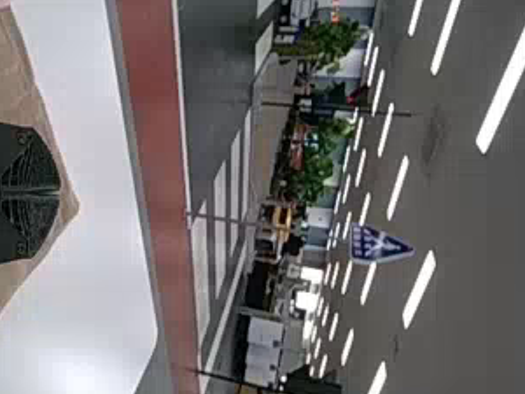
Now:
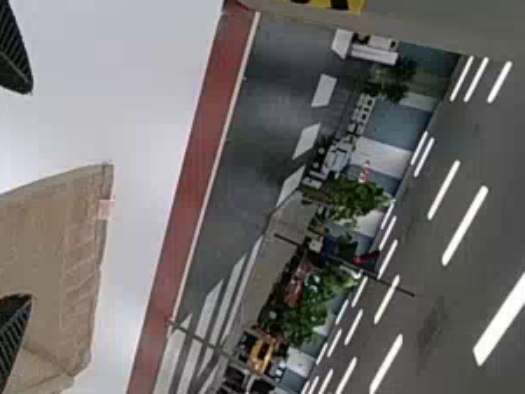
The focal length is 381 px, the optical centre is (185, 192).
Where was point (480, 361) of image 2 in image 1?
[484, 149]
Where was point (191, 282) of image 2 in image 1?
[194, 171]
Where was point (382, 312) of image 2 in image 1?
[384, 143]
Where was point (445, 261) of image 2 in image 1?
[435, 70]
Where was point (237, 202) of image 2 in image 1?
[213, 78]
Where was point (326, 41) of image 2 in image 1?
out of view
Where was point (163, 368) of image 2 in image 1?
[196, 259]
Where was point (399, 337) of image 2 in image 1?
[405, 159]
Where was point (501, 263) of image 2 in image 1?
[491, 47]
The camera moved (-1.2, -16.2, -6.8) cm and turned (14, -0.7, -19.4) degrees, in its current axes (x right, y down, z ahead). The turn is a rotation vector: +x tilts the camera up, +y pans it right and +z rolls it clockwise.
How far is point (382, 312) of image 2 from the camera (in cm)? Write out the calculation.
In image 1: (384, 143)
Lens distortion: small
Without the rotation = (384, 143) rotated by (-14, 0.7, 19.4) degrees = (383, 307)
Disparity in y = 307 - 312 = -5 px, too small to triangulate
Estimated depth ~ 810.7 cm
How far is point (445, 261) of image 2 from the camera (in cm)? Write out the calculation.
In image 1: (435, 70)
Lens distortion: small
Without the rotation = (435, 70) rotated by (-14, 0.7, 19.4) degrees = (447, 253)
Disparity in y = 253 - 261 = -8 px, too small to triangulate
Estimated depth ~ 560.5 cm
